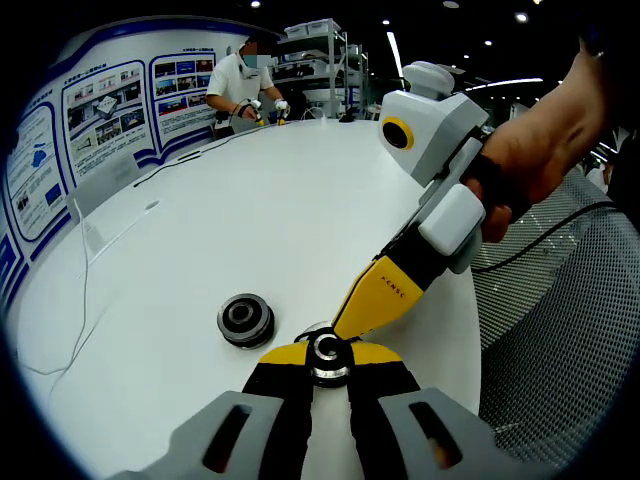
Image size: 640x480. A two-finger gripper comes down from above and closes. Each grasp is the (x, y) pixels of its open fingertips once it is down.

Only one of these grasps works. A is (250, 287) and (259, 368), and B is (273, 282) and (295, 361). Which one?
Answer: A

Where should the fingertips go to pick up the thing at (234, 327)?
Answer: [[214, 344], [283, 303]]

